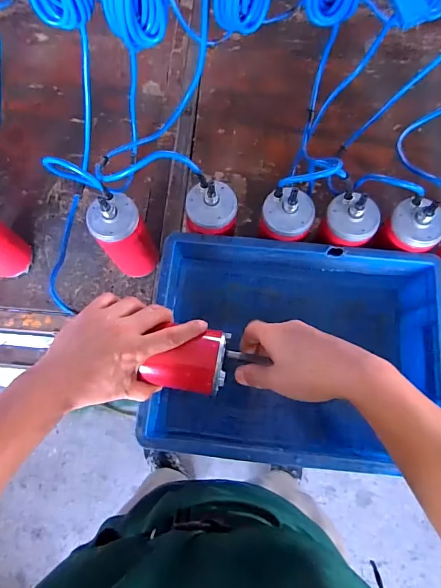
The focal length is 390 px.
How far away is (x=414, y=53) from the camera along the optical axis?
33.11 inches

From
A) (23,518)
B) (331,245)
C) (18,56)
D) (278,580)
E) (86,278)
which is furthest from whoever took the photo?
(23,518)

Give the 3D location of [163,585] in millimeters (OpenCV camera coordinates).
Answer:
(-43, 221, 299)

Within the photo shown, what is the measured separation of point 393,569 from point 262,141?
4.307 ft

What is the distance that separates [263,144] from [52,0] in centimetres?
43.6

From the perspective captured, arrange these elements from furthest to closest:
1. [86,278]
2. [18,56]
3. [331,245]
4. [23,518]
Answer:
1. [23,518]
2. [18,56]
3. [86,278]
4. [331,245]

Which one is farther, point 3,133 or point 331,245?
point 3,133

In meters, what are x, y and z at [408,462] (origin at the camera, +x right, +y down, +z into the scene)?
(0.161, 0.144, 0.334)

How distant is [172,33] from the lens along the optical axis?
2.765 ft

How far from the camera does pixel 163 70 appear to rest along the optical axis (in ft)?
2.68

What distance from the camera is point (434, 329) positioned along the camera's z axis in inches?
20.83

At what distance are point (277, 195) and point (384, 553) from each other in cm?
124.6

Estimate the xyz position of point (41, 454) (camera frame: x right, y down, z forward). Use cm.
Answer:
(-61.4, 54.7, 133.2)

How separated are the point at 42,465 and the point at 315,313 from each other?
45.05 inches

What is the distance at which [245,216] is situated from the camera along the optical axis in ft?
2.41

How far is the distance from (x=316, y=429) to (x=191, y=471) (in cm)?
85.3

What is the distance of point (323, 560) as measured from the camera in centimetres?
39.2

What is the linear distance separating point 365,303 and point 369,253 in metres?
0.13

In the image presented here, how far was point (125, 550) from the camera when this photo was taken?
14.04 inches

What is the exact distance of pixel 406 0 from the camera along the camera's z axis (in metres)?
0.23

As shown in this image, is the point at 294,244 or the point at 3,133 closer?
the point at 294,244

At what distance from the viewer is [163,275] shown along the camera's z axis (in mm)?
552
